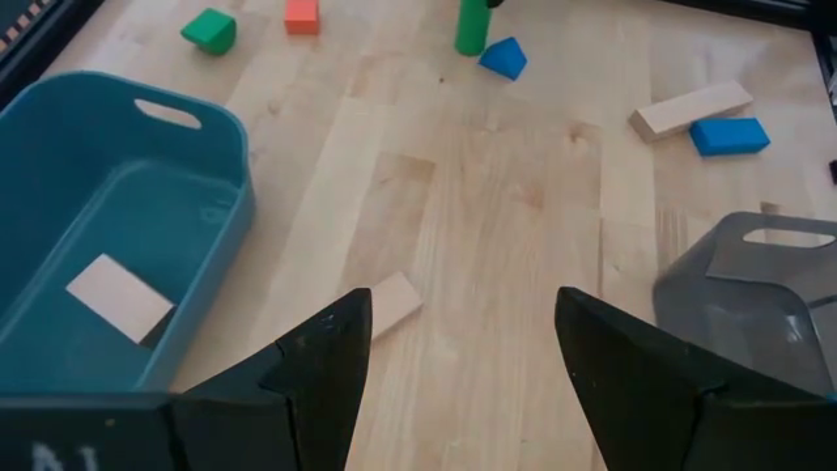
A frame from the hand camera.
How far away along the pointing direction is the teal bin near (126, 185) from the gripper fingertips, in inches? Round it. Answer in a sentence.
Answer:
Along the tool axis, the teal bin near (126, 185) sits beyond the tool tip by 9 inches.
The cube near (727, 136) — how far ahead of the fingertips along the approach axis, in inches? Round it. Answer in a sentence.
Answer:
The forward distance from the fingertips along the gripper's pointing direction to the cube near (727, 136) is 11 inches.
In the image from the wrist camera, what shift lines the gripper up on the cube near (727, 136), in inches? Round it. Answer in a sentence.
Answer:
Before approaching the cube near (727, 136), the arm must first move 10 inches to the right and 1 inch up.
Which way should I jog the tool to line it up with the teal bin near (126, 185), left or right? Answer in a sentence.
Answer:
In the photo, the teal bin near (126, 185) is found to the left of the gripper.
